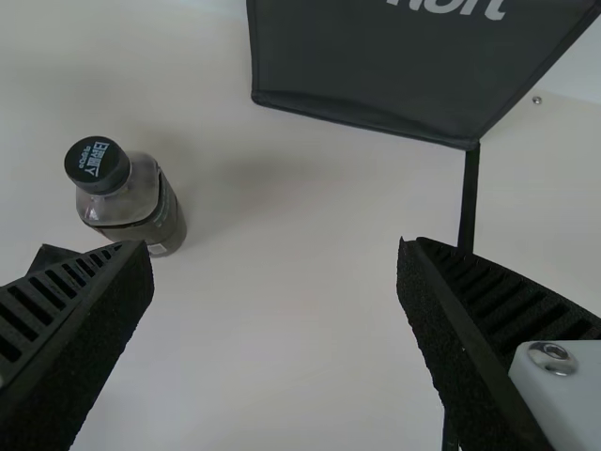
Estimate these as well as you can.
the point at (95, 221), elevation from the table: 11.7cm
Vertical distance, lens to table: 39.9cm
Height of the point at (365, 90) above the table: 6.9cm
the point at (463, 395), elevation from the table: 32.3cm
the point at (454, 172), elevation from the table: 0.0cm
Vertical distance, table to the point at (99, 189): 15.5cm
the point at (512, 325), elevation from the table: 32.6cm
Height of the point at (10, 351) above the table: 32.2cm
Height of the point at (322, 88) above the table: 5.6cm
